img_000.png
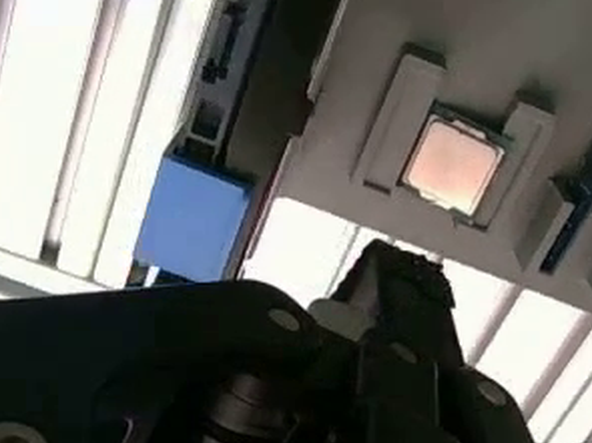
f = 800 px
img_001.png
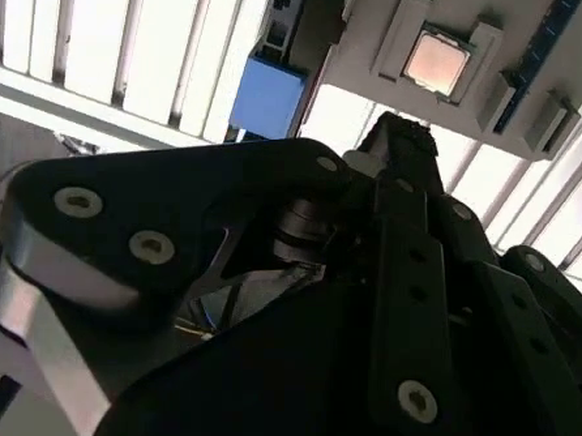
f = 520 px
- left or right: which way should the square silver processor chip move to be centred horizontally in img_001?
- left
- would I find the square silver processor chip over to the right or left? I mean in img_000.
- right
